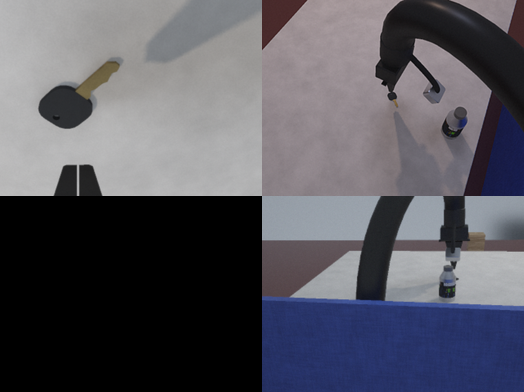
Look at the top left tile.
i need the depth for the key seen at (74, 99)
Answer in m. The depth is 0.150 meters.
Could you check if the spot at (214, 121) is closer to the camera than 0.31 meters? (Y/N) Y
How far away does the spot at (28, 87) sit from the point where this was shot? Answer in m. About 0.145 meters.
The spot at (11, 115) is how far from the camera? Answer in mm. Depth: 157 millimeters.
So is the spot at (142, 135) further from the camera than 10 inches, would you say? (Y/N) N
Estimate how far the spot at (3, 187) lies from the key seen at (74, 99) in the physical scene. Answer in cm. Estimated: 11.2 centimeters.
